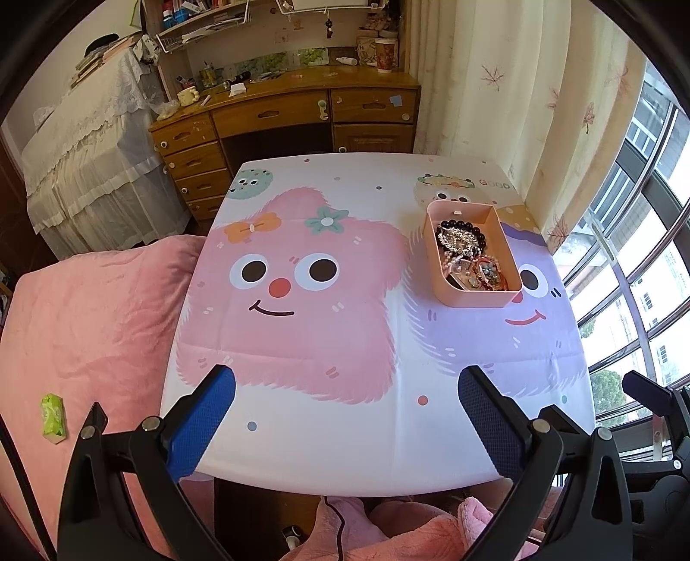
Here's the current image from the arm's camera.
For this photo, is the spot at (334,200) or the spot at (258,410) closer to the camera?
the spot at (258,410)
Depth check: is the spot at (257,461) in front of the spot at (513,218) from the camera's point of view?
yep
Judging by depth only, is the spot at (305,394) nearer to the viewer than the spot at (229,154)?
yep
How far apart, point to point, are the spot at (258,410) and the spot at (513,218) (millimeters)?
564 millimetres
Estimate how far from the lens the spot at (359,135) is. In millimeters, please.
959 millimetres
Estimate, in the real 3D scene, the distance from the spot at (229,154) to the spot at (257,461). In millimeters, please.
1199 millimetres
What's the distance between the spot at (359,135) and the spot at (305,394) (millimeters)?
1017 millimetres
